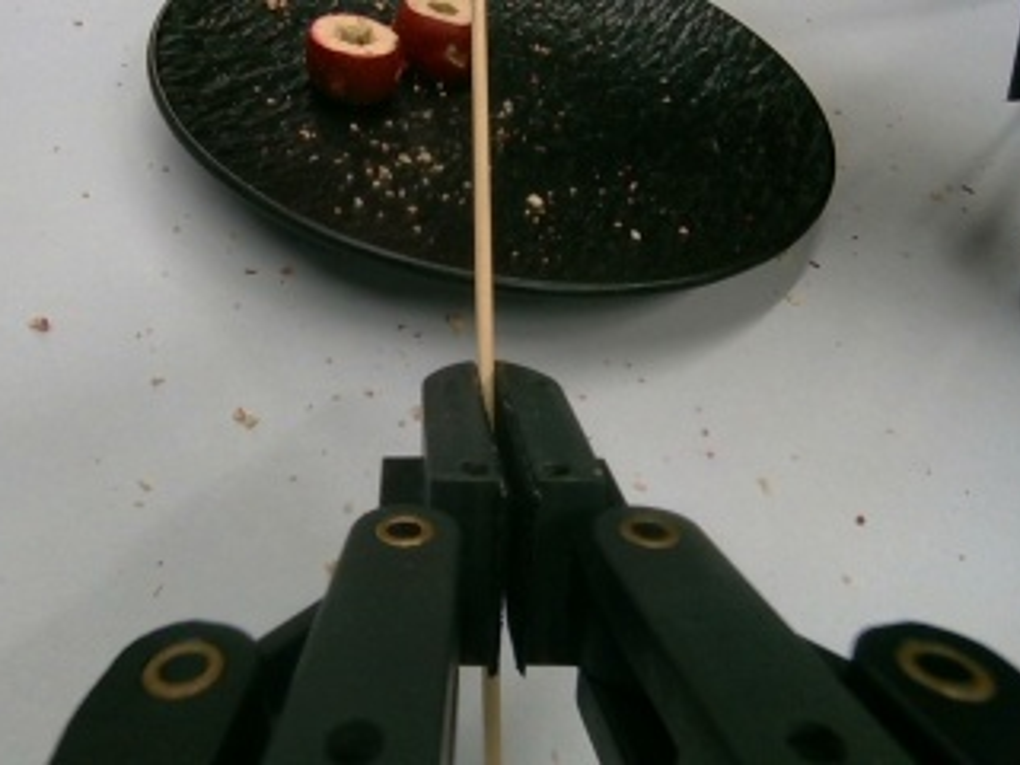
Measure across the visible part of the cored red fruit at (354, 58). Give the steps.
Real size ~ 2.8 cm
Edge pixels: (307, 58), (403, 58)
Apparent size = 403 - 307 = 96 px
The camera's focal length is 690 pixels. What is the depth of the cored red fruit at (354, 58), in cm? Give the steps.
Distance from the camera = focal length * real size / apparent size = 690 * 2.8 / 96 = 20.1 cm
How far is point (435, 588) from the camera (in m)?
0.062
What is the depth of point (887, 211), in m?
0.228
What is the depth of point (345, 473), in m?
0.143
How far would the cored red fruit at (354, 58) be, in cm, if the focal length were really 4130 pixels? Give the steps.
Distance from the camera = focal length * real size / apparent size = 4130 * 2.8 / 96 = 120.5 cm
